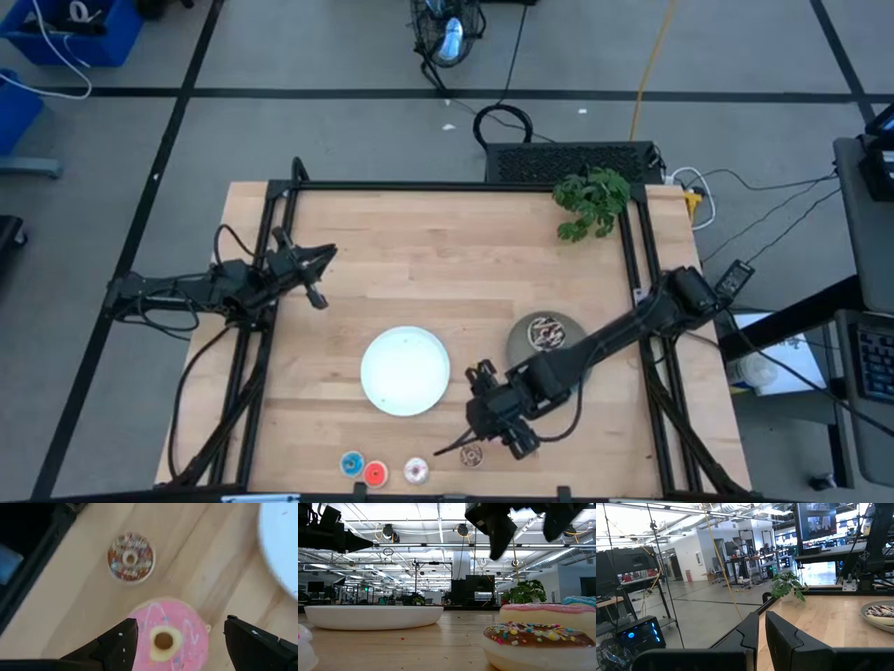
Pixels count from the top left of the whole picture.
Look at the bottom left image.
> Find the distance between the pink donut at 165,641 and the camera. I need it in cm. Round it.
17 cm from the camera.
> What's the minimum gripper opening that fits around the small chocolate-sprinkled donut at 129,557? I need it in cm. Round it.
It measures about 5 cm.
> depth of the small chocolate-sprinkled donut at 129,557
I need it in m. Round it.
I'd estimate 0.17 m.
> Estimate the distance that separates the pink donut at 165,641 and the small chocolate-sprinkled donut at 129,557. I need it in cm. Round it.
Close to 9 cm.
